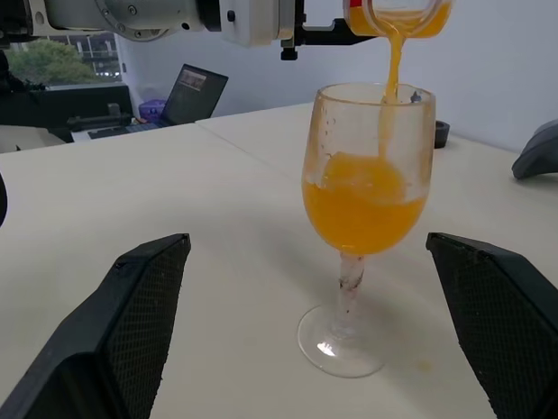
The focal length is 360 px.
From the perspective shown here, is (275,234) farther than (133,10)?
Yes

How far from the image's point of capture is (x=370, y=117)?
16.0 centimetres

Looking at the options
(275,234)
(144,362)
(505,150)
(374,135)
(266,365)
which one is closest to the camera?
(144,362)

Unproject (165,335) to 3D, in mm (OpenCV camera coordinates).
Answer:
(-26, 29, 81)

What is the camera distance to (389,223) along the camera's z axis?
18.0 cm

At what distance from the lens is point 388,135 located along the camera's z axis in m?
0.164

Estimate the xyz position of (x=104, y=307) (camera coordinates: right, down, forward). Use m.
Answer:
(-0.031, 0.018, 0.062)

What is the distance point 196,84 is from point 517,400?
3.740 feet

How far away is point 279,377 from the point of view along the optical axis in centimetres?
22.8

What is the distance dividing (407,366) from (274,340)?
0.300 feet

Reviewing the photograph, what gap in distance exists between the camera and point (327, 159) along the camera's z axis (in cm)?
17.8

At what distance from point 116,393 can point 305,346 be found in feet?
0.668

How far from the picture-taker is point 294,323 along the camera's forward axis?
10.51 inches

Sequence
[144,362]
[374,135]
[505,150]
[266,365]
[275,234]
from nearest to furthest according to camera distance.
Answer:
[144,362] → [374,135] → [266,365] → [275,234] → [505,150]

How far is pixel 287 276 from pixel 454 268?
230 millimetres

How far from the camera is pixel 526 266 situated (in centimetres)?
7.4

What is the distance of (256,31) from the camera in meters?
0.214

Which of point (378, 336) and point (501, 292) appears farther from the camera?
point (378, 336)

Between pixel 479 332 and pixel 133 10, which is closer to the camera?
pixel 479 332

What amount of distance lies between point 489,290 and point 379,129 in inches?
4.05

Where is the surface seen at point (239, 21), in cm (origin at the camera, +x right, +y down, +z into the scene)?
(-2.4, -11.5, 21.5)

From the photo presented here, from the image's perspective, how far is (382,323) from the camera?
10.53 inches

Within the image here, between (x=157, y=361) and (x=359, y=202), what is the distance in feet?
0.410
